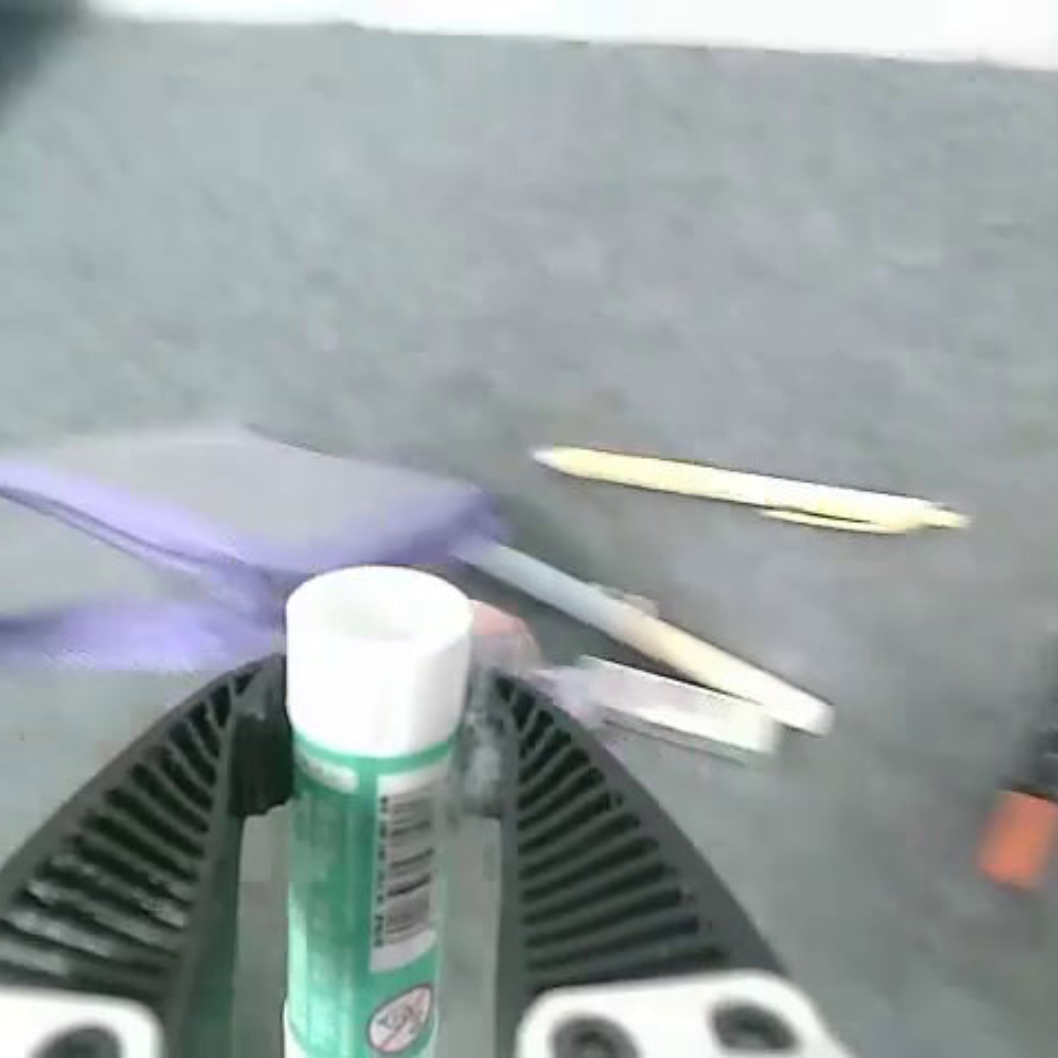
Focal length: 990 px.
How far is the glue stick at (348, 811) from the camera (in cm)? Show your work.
True span ≈ 1.9 cm
Endpoints: (293, 811), (447, 812)
Span in the image = √((447 − 293)² + (812 − 811)²) = 154 px
Distance from the camera = focal length × true span / span in the image = 990 × 1.9 / 154 = 12.2 cm
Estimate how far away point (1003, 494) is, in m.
0.343
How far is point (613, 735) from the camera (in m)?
0.336
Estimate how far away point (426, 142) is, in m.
0.515
